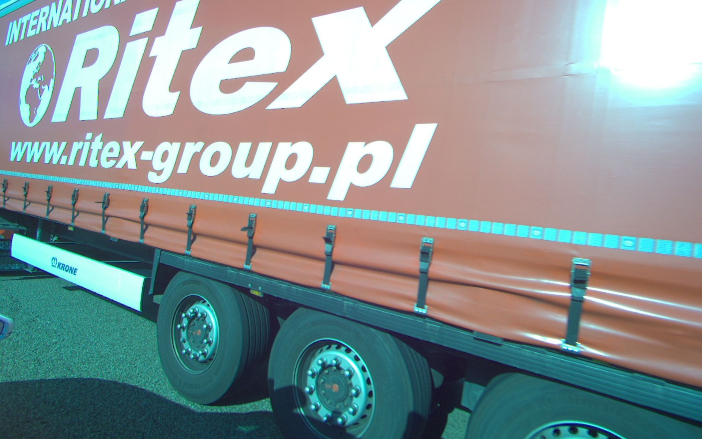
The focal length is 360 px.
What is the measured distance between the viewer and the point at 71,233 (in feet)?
16.7

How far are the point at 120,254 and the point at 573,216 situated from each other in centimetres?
460

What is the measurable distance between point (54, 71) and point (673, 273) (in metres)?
5.95

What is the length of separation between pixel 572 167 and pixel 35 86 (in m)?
5.91

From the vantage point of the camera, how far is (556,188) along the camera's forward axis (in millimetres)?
1514

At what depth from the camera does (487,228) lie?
6.96 feet

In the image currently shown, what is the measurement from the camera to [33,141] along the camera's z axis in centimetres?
445

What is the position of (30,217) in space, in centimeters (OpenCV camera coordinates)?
(-466, -16, 522)

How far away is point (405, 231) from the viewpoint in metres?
1.90

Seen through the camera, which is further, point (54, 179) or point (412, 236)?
point (54, 179)

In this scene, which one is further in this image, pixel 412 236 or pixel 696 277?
pixel 412 236

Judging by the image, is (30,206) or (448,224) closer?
(448,224)

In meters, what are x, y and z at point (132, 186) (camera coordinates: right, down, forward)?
(-1.97, -0.37, 3.23)

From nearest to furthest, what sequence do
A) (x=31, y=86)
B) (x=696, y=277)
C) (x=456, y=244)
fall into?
(x=696, y=277)
(x=456, y=244)
(x=31, y=86)

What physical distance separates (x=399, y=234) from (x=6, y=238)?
6.20m

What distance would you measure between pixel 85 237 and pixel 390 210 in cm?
456

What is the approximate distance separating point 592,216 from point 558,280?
461mm

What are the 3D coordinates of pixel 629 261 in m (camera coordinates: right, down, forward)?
(1.25, 0.14, 1.63)

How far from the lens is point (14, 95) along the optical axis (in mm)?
4844

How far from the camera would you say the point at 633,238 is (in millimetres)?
1768

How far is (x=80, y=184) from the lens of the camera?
385 cm

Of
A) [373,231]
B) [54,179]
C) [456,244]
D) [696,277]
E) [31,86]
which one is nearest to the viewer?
[696,277]

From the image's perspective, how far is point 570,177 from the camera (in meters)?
1.53
